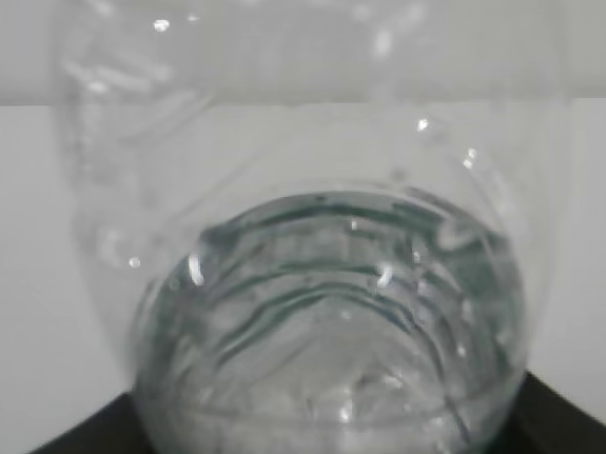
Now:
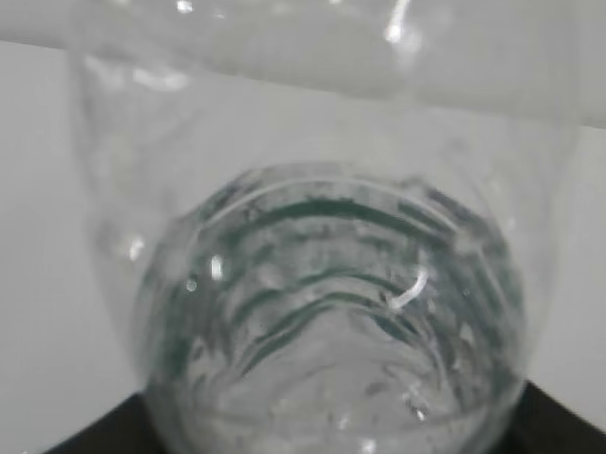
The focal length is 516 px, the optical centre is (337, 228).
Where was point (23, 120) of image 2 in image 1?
out of view
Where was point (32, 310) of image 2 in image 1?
out of view
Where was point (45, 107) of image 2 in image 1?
out of view
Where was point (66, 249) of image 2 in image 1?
out of view
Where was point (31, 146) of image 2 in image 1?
out of view
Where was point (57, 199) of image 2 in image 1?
out of view
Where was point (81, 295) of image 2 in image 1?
out of view
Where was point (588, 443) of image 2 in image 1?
on the gripper
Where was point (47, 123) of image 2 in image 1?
out of view
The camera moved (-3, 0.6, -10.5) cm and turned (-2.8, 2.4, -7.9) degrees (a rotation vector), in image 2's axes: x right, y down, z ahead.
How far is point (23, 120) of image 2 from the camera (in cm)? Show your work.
Match in image 1: out of view, so can't triangulate
Estimated depth ≈ 43.4 cm
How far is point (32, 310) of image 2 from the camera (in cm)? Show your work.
Match in image 1: out of view, so can't triangulate
Estimated depth ≈ 26.7 cm
